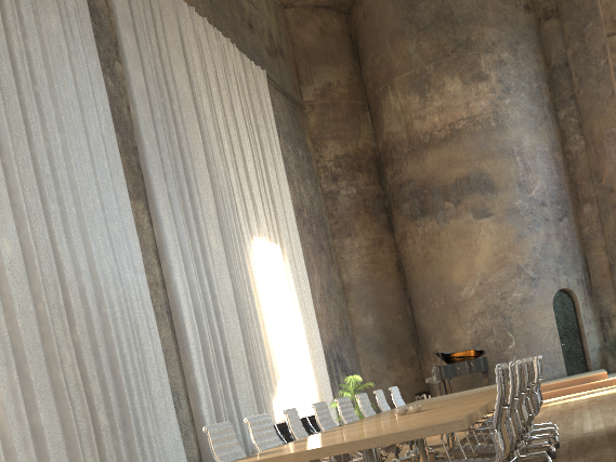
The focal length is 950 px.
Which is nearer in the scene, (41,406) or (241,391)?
(41,406)

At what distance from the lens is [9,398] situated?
975 cm

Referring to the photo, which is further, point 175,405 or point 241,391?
point 241,391

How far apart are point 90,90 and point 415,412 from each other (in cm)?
769

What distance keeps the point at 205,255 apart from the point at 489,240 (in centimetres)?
1077

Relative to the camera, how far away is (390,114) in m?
26.6

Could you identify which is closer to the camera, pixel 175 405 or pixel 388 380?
pixel 175 405

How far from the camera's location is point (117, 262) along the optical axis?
12.9 m

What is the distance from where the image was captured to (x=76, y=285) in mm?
11810

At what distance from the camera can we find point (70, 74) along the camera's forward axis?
13.2m

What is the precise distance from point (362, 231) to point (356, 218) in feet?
1.24

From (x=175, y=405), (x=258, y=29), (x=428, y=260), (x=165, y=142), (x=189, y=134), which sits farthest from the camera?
(x=428, y=260)

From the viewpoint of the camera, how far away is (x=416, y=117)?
25.9m

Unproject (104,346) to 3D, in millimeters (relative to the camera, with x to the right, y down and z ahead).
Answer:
(-2538, 1441, 11994)

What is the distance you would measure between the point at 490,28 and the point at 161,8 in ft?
36.5

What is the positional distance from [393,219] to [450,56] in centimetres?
455

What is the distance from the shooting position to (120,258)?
13.1 m

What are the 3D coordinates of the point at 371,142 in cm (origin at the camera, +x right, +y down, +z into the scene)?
(181, -244, 2766)

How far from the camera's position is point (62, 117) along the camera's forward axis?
41.2ft

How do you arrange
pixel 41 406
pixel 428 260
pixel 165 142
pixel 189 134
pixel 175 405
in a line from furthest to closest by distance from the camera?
pixel 428 260 → pixel 189 134 → pixel 165 142 → pixel 175 405 → pixel 41 406

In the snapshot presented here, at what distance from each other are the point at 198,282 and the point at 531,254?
11.9 meters

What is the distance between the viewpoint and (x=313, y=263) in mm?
23517

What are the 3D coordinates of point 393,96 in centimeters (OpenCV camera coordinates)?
(230, -350, 2644)
